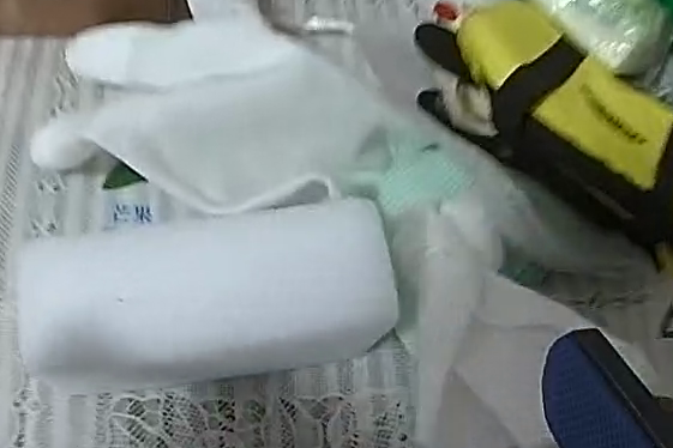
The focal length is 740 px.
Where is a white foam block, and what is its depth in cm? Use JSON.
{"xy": [299, 284], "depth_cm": 15.7}
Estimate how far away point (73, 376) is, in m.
0.157
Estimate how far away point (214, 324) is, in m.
0.156
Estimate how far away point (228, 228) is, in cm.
16.1
